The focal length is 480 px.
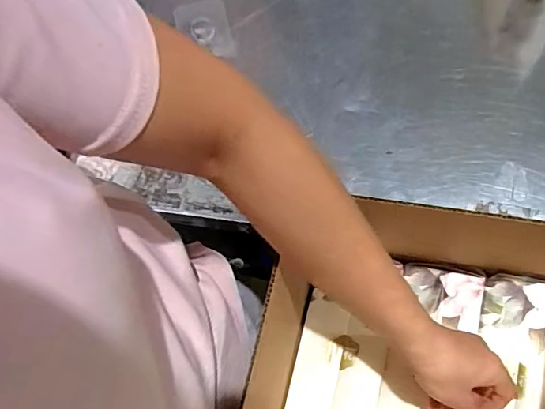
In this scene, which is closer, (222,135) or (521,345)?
(222,135)

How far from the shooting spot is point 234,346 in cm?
40.2

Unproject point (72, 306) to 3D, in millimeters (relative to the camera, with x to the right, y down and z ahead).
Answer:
(-71, 39, 191)

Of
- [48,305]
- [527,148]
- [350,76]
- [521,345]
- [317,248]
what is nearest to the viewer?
[48,305]

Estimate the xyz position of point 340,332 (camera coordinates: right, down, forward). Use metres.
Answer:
(0.068, 0.128, 0.464)

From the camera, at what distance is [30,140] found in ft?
0.679

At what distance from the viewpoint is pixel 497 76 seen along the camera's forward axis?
52.1cm

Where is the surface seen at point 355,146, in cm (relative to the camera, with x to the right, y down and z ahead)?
(9.1, -6.1, 51.6)

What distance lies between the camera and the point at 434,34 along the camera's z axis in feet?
1.808

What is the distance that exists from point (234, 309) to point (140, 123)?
0.728ft

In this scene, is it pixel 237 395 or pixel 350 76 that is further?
pixel 350 76

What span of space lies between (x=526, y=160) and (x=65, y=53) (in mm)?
426

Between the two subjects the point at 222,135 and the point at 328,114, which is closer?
the point at 222,135

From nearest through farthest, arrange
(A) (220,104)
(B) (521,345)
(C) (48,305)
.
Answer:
(C) (48,305) < (A) (220,104) < (B) (521,345)

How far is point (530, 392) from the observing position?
1.333ft

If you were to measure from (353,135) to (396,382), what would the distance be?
0.262 m

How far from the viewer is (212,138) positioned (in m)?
0.288

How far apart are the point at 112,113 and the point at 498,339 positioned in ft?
1.267

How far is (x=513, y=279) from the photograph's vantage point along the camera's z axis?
1.472 ft

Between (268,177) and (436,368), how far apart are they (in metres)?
0.189

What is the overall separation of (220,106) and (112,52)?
60 mm

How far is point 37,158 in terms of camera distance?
0.207 meters

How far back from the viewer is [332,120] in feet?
1.740
